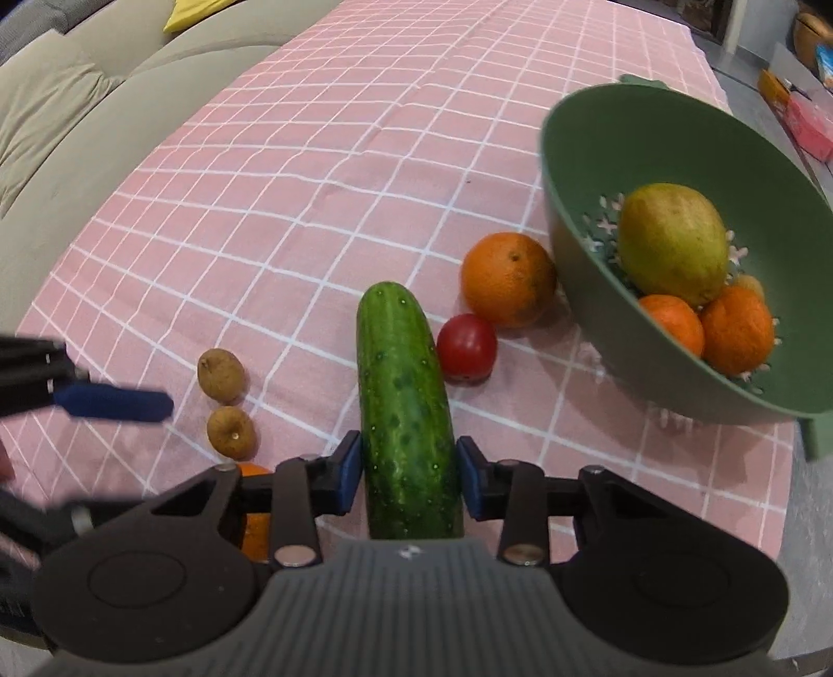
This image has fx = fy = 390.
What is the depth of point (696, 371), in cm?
9.6
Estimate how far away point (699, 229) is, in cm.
13.7
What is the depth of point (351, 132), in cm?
28.4
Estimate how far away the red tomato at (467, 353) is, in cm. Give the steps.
True size: about 3.2 cm
Opposite edges: (467, 313), (467, 383)
Apparent size = 383 - 313 = 70 px
Distance = focal length * true size / apparent size = 390 * 3.2 / 70 = 17.8 cm
